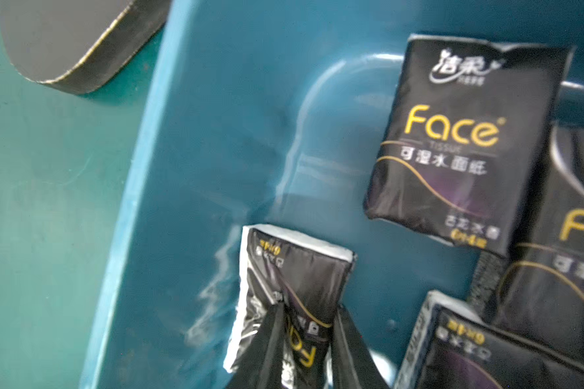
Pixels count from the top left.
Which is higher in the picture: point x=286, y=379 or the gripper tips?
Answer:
the gripper tips
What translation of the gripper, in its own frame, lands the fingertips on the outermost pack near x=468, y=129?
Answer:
right by 5.5 cm, up by 7.3 cm, forward by 1.2 cm
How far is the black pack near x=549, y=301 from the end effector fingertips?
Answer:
8.3 cm
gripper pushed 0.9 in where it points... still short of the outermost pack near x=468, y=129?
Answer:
no
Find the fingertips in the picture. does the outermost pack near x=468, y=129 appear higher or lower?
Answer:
higher
